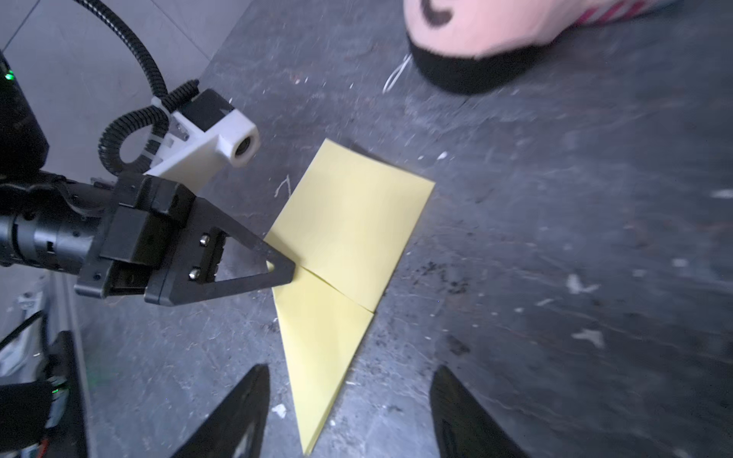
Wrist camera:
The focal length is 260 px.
### Which horizontal direction should the plush doll be moved so that it is in the centre of the image, not off to one side?
1: left 2: right
1

### quick depth q: does the plush doll need to go farther from the cam or closer to the cam to get to the paper seen at x=344, y=224?
1: closer 2: farther
2

### If the paper seen at x=344, y=224 were picked up and set down at the plush doll, which way would it have moved across the image: left or right?
1: right 2: left
1

### in the photo, does the paper seen at x=344, y=224 have to go down or up to get to the plush doll?
1: up 2: down
1

